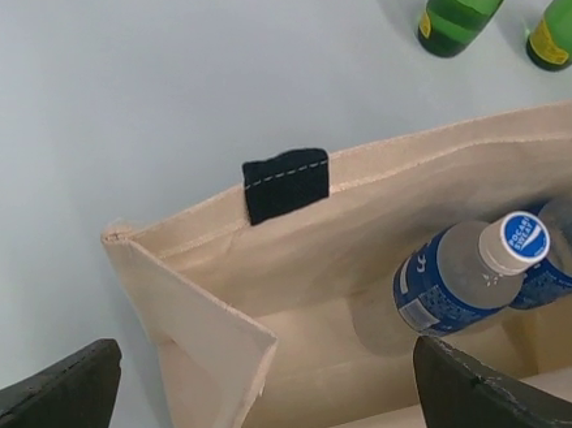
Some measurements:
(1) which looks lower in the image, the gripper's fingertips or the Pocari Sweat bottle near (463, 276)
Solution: the gripper's fingertips
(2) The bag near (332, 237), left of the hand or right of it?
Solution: right
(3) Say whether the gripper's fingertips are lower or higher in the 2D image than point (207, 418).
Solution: higher
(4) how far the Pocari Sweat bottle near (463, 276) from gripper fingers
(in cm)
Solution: about 19.8 cm
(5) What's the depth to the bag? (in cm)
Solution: about 31.1 cm
